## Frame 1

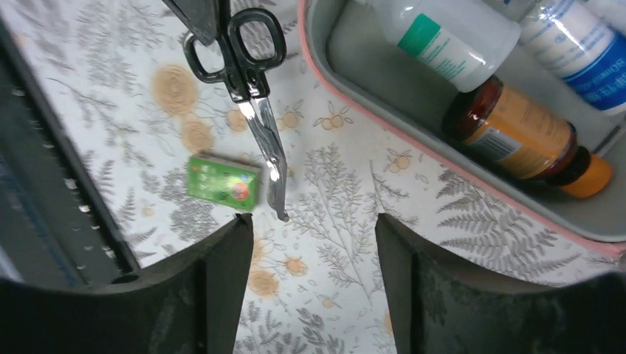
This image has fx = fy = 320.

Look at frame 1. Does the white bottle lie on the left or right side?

Right

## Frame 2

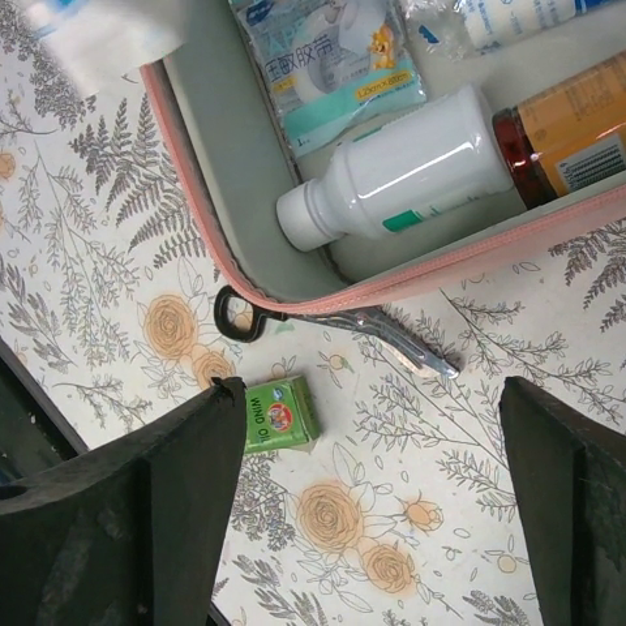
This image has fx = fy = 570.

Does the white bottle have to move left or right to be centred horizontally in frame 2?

Left

